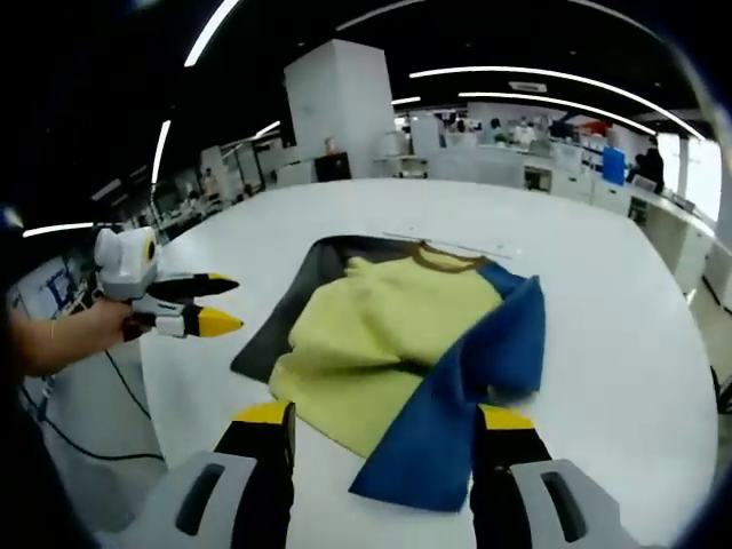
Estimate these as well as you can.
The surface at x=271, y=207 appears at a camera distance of 102 cm.
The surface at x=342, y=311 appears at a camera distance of 26 cm.
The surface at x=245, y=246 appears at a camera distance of 62 cm.
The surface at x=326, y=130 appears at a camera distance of 247 cm.
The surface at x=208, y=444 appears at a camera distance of 17 cm.
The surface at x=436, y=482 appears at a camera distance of 12 cm.
